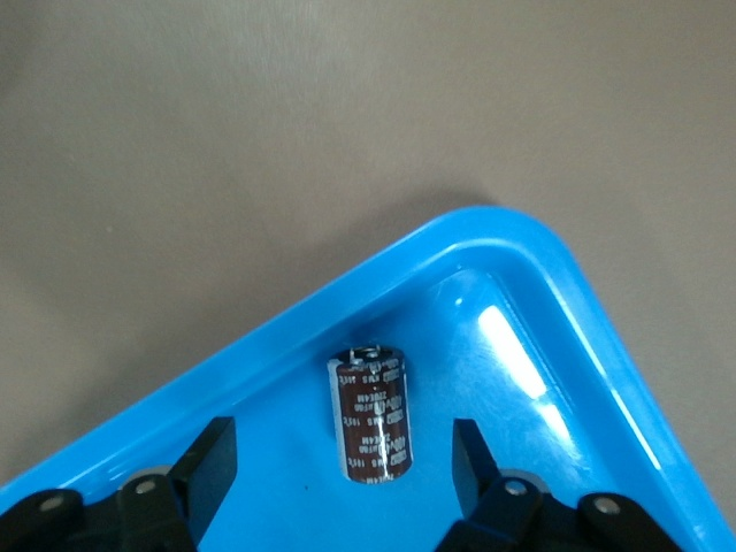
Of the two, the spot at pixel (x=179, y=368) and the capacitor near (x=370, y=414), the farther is the spot at pixel (x=179, y=368).
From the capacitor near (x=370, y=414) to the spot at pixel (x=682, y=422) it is 14 cm.
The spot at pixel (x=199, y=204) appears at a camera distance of 19 cm.
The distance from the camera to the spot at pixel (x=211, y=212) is 19 cm.
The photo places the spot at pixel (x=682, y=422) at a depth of 19 cm.
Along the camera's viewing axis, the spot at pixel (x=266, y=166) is 18 cm out.
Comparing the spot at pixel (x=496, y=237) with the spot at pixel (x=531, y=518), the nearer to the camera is the spot at pixel (x=531, y=518).
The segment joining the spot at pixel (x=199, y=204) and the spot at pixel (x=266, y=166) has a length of 3 cm.
